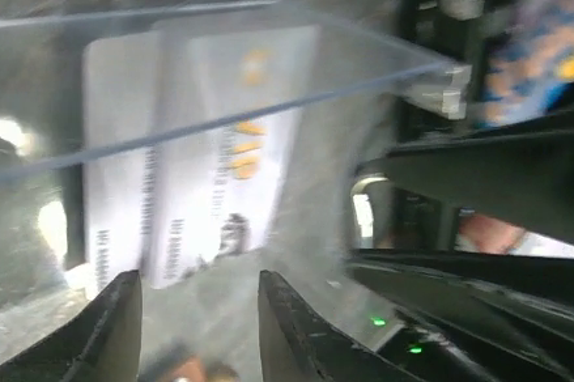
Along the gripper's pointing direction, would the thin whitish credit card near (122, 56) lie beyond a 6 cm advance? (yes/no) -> no
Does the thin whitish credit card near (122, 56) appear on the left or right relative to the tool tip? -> left
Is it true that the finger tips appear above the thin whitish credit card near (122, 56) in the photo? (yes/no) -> no
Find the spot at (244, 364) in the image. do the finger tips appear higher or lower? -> higher
